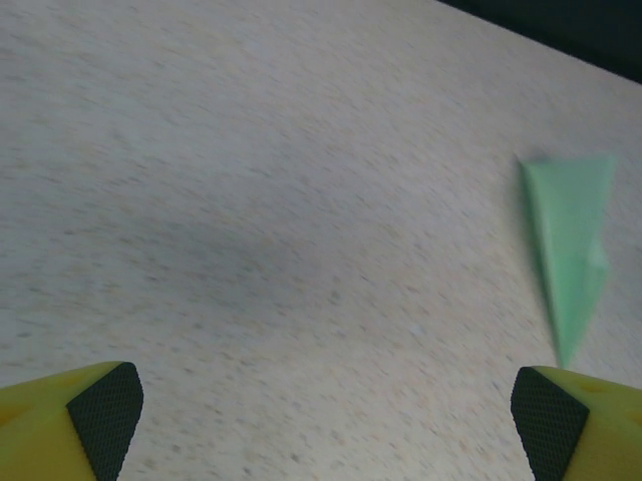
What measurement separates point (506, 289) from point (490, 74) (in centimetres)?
26.7

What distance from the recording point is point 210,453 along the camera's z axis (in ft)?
0.710

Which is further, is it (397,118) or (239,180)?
(397,118)

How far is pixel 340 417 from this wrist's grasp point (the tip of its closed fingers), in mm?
171

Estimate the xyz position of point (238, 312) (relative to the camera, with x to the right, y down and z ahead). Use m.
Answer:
(-0.054, 0.047, 0.254)

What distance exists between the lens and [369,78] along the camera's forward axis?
1.262 feet

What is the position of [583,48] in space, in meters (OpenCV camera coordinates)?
(0.367, -0.268, 0.541)

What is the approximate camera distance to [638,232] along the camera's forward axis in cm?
40.6

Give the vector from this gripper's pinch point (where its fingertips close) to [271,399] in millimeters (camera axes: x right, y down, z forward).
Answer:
(-32, 63, 144)

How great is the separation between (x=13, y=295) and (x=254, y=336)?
0.140 m

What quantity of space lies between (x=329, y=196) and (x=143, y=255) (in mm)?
143

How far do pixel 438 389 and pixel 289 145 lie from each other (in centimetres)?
21.8

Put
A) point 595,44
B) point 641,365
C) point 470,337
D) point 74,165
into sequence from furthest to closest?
point 595,44, point 641,365, point 470,337, point 74,165

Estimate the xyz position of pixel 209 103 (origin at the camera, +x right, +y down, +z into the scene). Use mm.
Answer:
(-91, -111, 317)

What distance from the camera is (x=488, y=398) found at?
0.915 ft

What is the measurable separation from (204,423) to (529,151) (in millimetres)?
395

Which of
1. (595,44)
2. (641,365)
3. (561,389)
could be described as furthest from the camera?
(595,44)

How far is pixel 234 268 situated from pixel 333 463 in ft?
0.449

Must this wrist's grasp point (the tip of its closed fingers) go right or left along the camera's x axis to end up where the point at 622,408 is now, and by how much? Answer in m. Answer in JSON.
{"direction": "right", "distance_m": 0.051}

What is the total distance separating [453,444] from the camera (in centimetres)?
25.8

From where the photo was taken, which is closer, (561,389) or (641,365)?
(561,389)

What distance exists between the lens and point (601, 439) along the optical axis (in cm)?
6.4

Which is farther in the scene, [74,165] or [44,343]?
[74,165]

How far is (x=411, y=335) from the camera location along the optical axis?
0.282 m

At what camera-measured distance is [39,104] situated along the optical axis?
0.274 metres

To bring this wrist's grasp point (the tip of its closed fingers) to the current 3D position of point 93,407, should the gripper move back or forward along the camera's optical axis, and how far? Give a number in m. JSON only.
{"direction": "back", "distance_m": 0.018}

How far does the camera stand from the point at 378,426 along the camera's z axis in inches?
9.81
